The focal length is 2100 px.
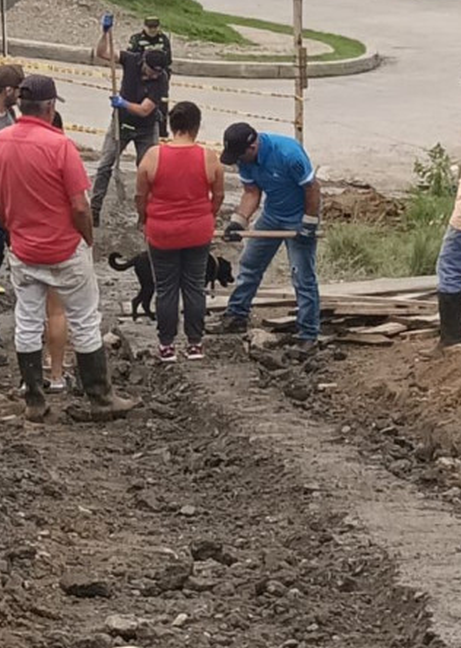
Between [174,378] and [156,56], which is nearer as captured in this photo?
[174,378]

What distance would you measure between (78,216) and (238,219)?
201cm

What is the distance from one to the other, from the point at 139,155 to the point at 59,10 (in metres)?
13.8

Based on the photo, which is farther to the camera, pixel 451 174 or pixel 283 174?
pixel 451 174

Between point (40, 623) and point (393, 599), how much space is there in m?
1.44

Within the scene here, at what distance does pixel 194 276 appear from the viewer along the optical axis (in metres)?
12.9

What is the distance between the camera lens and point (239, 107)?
83.6ft

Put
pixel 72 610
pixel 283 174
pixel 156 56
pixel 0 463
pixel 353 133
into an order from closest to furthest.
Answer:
1. pixel 72 610
2. pixel 0 463
3. pixel 283 174
4. pixel 156 56
5. pixel 353 133

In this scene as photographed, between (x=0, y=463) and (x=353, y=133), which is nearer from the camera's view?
(x=0, y=463)

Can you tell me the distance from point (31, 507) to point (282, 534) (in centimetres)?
123

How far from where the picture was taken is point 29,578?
8963 millimetres

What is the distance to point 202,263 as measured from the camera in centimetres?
1286

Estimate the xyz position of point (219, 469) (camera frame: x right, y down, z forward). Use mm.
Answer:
(-57, 759, 11012)

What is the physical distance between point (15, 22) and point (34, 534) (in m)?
21.5

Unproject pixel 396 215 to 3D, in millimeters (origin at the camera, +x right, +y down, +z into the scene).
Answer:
(1516, -996, 19340)

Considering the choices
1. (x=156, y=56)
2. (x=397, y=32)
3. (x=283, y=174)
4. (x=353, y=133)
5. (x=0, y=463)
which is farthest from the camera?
(x=397, y=32)

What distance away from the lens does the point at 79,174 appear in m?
11.2

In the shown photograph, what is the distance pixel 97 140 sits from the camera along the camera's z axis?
22433mm

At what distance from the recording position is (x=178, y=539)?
9.88m

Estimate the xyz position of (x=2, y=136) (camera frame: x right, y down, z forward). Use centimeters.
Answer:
(-123, -101, 1127)

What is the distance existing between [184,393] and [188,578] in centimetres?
363

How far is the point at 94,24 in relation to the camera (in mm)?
30714

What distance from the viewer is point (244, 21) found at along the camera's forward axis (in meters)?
33.9
